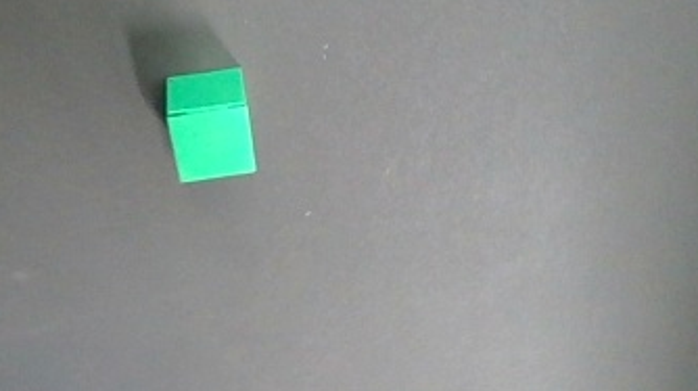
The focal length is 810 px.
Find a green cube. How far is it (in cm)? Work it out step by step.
Location: (207, 103)
Opposite edges: (202, 74), (216, 175)
Apparent size = √((216 - 202)² + (175 - 74)²) = 102 px
Actual size ≈ 4.5 cm
Depth = focal length × actual size / apparent size = 810 × 4.5 / 102 = 35.7 cm
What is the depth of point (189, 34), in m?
0.354
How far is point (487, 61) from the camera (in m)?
0.373
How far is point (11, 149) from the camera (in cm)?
38.9
